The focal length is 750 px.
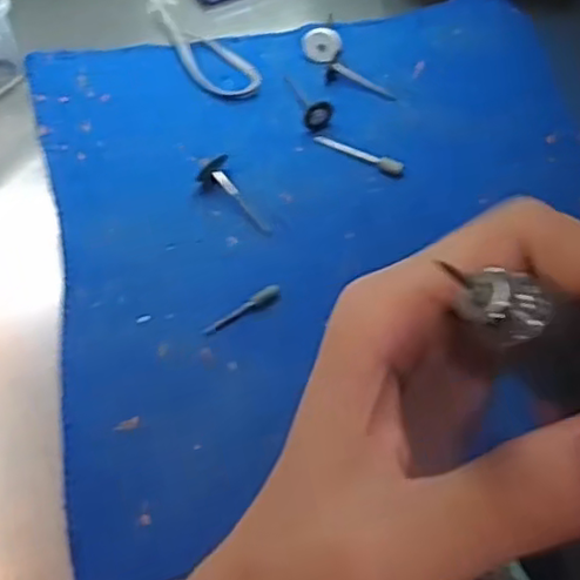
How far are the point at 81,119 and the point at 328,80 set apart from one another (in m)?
0.140

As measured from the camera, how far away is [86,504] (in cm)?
33.0

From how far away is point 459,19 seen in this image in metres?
0.447

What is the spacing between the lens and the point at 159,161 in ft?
1.313

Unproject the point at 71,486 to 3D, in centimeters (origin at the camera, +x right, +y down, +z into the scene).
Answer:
(-9.4, 8.3, 33.3)

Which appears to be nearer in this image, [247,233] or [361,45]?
[247,233]

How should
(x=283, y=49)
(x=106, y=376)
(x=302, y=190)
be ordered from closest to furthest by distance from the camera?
(x=106, y=376) → (x=302, y=190) → (x=283, y=49)

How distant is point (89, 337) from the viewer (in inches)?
14.10

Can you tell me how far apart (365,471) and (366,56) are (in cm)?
32.4

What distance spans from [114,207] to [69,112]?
2.65 inches

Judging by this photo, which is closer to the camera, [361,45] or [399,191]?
[399,191]

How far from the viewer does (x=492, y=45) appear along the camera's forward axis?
1.424ft

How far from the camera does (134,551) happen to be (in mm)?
326

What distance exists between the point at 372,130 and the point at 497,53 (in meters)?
0.094

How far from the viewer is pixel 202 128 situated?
0.410 meters

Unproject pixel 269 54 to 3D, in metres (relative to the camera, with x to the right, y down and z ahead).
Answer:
(-0.012, -0.140, 0.437)

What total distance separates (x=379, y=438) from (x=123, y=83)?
1.017 ft

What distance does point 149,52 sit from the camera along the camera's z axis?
0.429 meters

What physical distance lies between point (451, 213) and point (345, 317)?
0.730 feet

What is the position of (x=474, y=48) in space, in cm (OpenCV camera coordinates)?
(11.0, -14.4, 43.5)

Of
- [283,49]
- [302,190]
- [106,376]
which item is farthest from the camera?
[283,49]

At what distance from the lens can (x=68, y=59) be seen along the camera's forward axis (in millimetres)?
429

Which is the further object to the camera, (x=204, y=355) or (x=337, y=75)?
(x=337, y=75)
